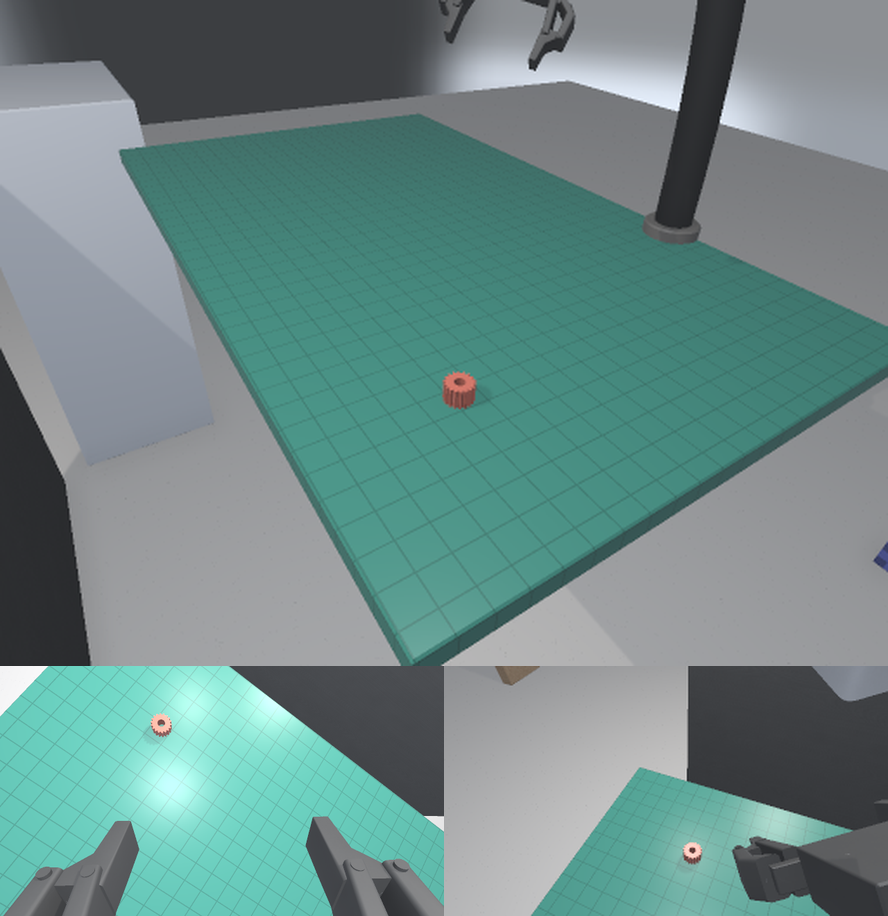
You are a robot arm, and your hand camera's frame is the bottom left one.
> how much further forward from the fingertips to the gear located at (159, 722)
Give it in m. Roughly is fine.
about 0.32 meters
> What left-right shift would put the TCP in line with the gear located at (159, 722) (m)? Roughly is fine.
left 0.10 meters
